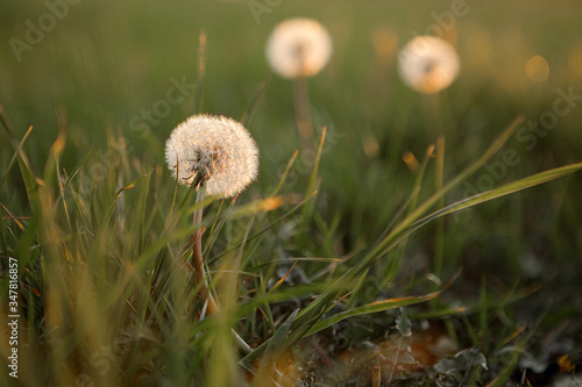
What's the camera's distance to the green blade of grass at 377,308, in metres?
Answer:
0.308 m
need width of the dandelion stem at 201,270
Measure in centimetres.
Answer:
0.4 cm
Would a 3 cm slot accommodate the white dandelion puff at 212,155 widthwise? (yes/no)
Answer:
no
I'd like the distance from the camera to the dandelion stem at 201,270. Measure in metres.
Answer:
0.306 m
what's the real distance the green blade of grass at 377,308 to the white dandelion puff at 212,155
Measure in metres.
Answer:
0.100 m
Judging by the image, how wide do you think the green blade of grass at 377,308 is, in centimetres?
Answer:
0.4 cm
